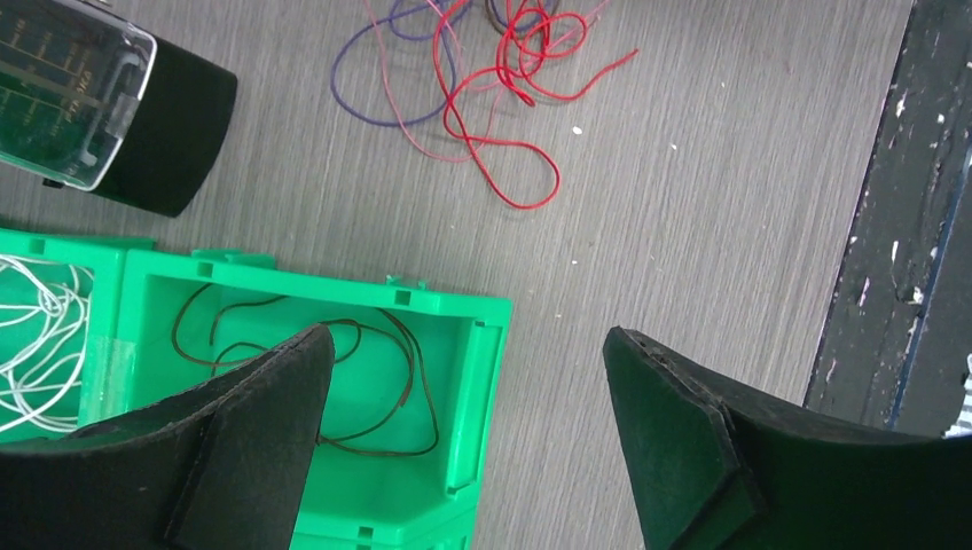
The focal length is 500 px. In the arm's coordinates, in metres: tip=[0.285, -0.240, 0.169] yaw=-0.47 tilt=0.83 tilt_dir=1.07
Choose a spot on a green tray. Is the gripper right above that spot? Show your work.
Green tray: pixel (487, 344)
Spot straight below the gripper: (471, 305)
Gap right in the picture ≈ 0.009 m
Gap up in the picture ≈ -0.024 m
Picture right, in the arm's axes = (cos(yaw), sin(yaw)) = (cos(-0.47), sin(-0.47)) = (0.892, -0.453)
Picture up, in the arm's axes = (-sin(yaw), cos(yaw)) = (0.453, 0.892)
Move = gap right × picture right + gap up × picture up = 0.009 × (0.892, -0.453) + (-0.024) × (0.453, 0.892) = (-0.003, -0.025) m
Target = tip + move = (0.285, -0.240) + (-0.003, -0.025) = (0.282, -0.265) m
Length of the move = √((-0.003)² + (-0.025)²) = 0.025 m
Lined up (within 0.02 m)? 0.025 ≥ 0.02, so no
